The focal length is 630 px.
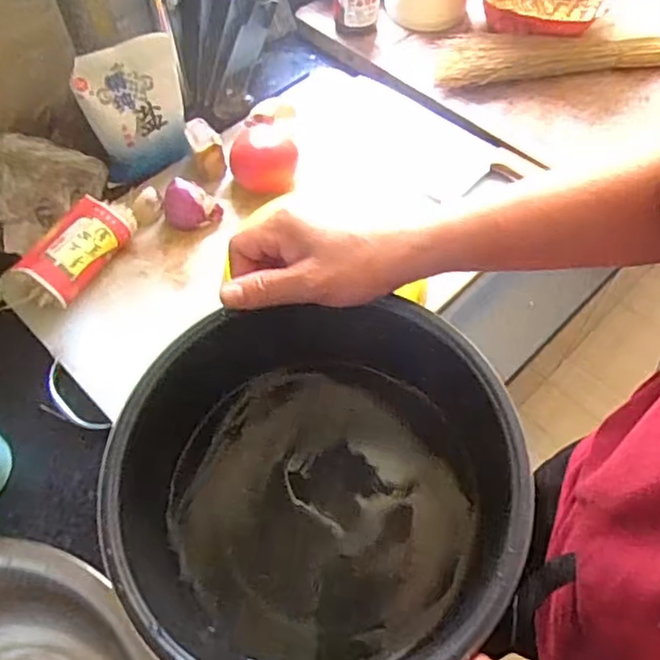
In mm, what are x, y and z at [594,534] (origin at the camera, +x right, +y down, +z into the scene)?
(129, 99, 305)

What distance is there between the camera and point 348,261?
35.6cm

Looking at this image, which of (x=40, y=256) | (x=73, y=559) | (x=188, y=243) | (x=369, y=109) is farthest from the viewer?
(x=369, y=109)

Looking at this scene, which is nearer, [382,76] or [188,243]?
[188,243]

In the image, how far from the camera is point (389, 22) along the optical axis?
84.1cm

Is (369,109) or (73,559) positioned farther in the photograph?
(369,109)

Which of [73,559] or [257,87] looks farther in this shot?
[257,87]

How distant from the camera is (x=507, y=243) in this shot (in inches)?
14.17

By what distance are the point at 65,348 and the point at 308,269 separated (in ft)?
1.11

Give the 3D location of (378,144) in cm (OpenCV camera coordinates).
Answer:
(5.7, -21.6, 72.6)

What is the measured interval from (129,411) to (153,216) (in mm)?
369

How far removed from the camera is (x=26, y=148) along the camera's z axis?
623 millimetres

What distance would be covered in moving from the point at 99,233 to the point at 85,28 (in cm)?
20.2

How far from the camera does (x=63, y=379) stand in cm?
58.6

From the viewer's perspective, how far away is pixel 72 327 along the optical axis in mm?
605

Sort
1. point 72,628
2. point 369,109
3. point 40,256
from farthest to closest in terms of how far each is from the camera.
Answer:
point 369,109 > point 40,256 > point 72,628

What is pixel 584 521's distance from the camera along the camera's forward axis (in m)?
0.32

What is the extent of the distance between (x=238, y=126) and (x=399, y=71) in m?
0.22

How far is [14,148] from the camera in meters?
0.61

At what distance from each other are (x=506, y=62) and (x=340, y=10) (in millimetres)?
230

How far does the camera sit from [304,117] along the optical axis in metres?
0.71

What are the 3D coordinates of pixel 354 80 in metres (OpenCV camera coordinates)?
(0.031, -0.320, 0.799)

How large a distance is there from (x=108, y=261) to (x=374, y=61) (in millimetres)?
430
